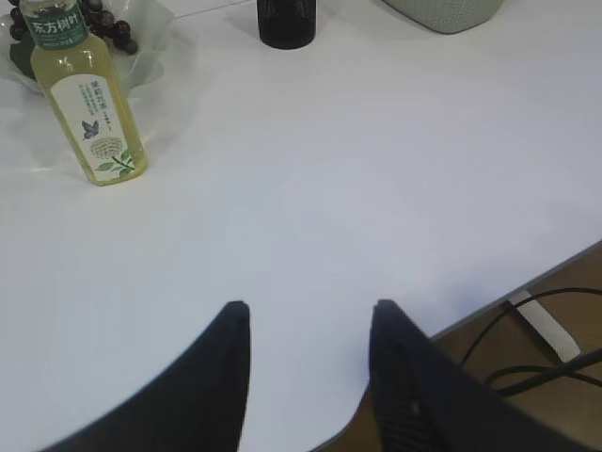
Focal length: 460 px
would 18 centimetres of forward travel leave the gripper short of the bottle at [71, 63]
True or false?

True

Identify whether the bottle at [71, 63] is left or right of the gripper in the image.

Left

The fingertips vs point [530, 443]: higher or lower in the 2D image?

Higher

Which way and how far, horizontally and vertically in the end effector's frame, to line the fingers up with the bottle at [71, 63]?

Left: 18.7 centimetres, up: 4.8 centimetres

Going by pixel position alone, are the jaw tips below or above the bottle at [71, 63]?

Below

